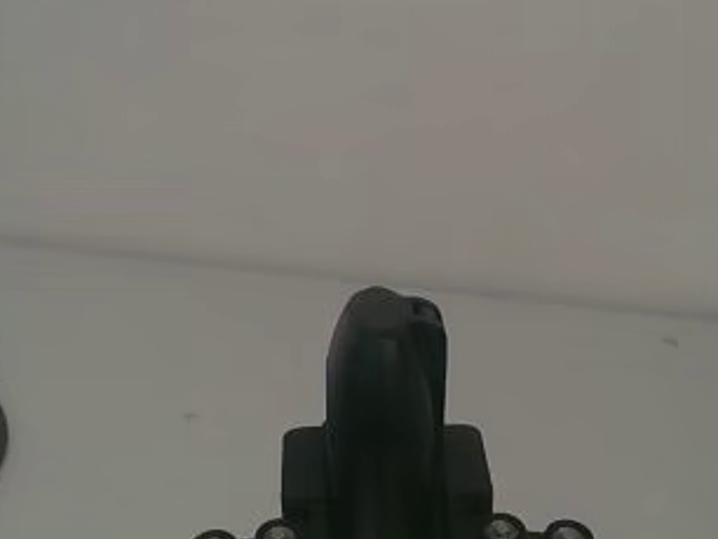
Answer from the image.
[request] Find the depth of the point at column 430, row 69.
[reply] about 58.9 cm
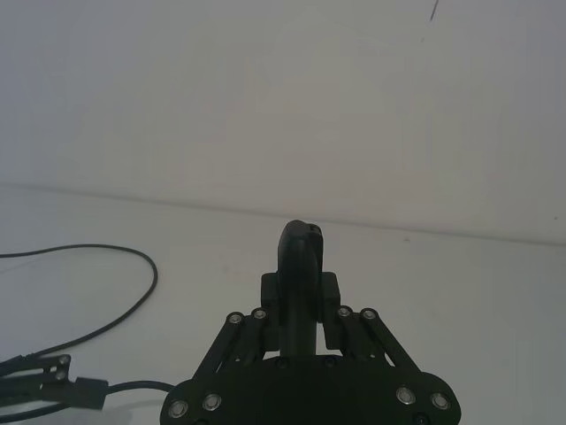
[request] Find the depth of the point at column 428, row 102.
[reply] about 54.8 cm
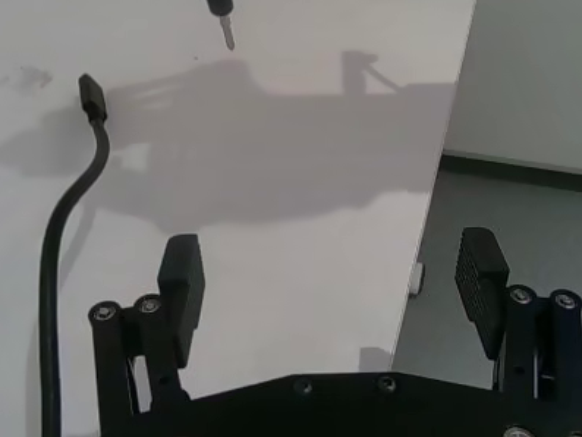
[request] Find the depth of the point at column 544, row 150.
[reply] about 113.8 cm
